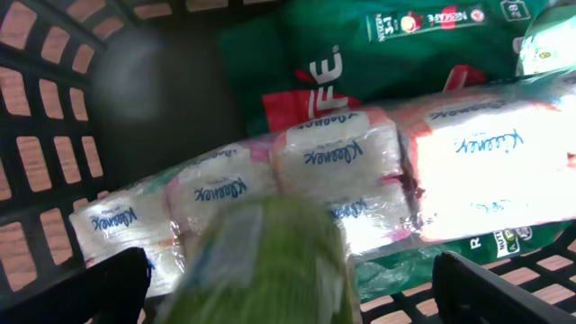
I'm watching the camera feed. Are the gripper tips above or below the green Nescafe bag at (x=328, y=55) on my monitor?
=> below
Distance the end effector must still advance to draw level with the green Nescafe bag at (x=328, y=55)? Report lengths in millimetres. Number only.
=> 101
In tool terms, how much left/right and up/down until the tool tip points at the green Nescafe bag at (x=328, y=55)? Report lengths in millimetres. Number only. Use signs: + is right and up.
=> [+22, +54]
